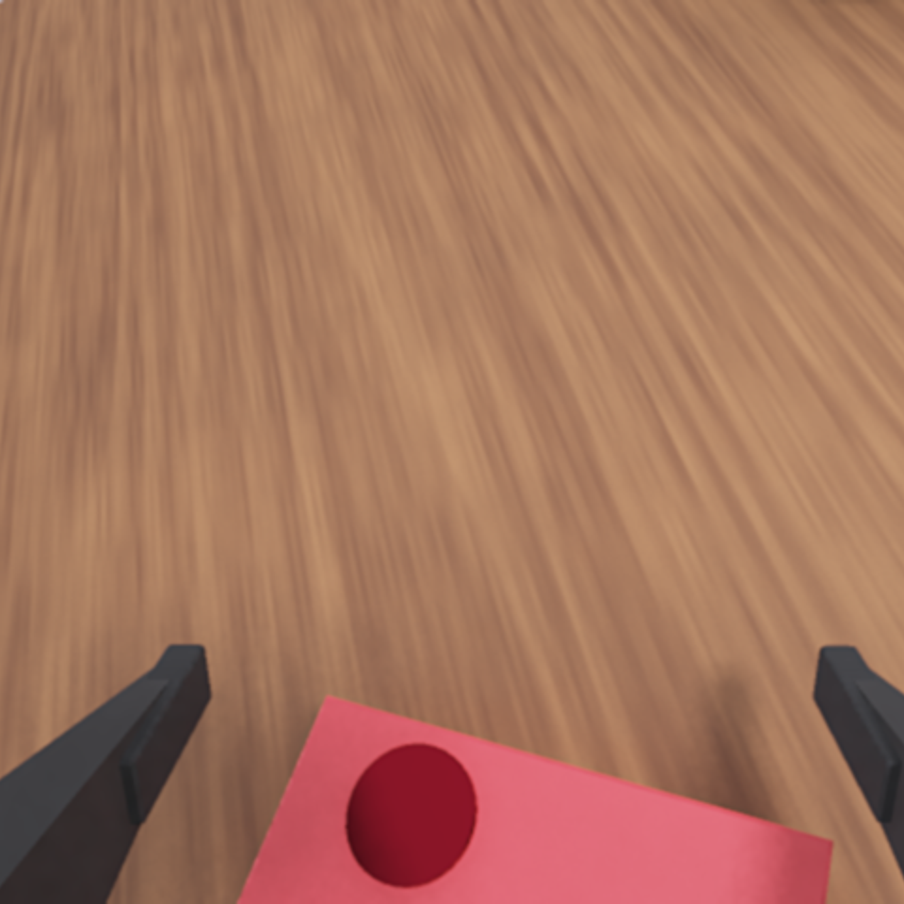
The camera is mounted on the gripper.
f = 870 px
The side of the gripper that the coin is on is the left.
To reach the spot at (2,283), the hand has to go left.
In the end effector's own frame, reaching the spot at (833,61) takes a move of 10.7 cm to the right, 10.8 cm up and 19.0 cm forward.
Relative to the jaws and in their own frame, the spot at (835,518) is 7.4 cm to the right, 0.2 cm up and 5.6 cm forward.
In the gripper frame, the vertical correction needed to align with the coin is 2.7 cm down.
